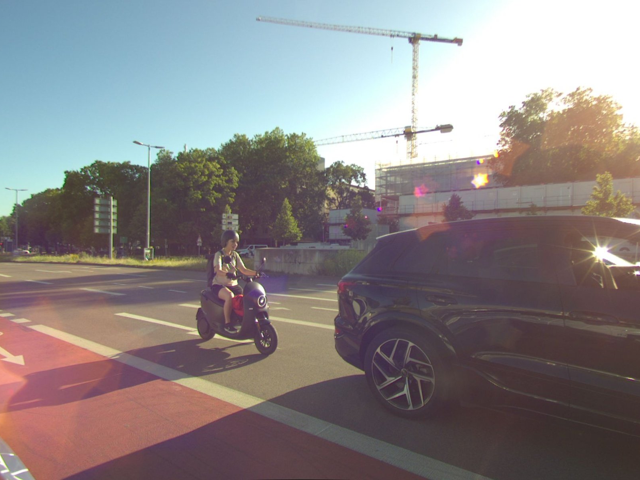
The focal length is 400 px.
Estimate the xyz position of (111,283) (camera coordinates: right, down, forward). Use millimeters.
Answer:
(-8381, 1707, 15666)

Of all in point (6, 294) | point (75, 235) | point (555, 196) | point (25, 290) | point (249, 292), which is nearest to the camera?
point (249, 292)

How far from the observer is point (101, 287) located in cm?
1433

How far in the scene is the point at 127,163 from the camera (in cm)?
7634

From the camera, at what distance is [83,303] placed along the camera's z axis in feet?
33.3

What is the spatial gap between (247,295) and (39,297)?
9434 millimetres

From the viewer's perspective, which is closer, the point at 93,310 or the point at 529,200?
the point at 93,310

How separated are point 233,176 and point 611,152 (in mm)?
52719

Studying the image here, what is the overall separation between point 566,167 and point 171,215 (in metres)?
52.6

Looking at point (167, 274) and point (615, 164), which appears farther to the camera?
point (615, 164)

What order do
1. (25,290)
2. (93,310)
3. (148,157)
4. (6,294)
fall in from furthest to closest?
(148,157), (25,290), (6,294), (93,310)

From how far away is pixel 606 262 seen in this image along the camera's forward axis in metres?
3.37

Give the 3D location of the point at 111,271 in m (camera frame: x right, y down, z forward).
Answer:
(-12.38, 1.81, 23.07)

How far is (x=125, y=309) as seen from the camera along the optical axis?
924cm

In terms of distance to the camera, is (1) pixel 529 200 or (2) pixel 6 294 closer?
(2) pixel 6 294

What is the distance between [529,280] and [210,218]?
62.3 metres

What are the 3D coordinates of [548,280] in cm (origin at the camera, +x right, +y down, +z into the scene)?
(153, 26, 276)

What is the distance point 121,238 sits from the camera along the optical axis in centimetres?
6400

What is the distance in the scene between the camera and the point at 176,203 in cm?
6173

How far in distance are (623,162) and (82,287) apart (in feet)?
179

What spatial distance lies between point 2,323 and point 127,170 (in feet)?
245

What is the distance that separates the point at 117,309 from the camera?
31.0 ft

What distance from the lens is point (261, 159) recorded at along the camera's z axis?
78.5 m
